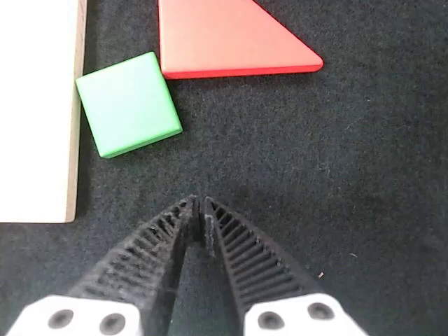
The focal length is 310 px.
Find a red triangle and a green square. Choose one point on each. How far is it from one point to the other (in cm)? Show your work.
Red triangle: at (222, 36), depth ~ 14.8 cm
Green square: at (127, 104), depth ~ 14.3 cm
Difference in the image plane ~ 5.4 cm
Depth difference = 14.8 - 14.3 = 0.5 cm
Straight-line distance = sqrt(difference in the image plane**2 + depth difference**2) = sqrt(5.4**2 + 0.5**2) = 5.4 cm
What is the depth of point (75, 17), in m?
0.15
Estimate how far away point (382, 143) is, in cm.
14.9
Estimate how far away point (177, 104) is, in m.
0.15
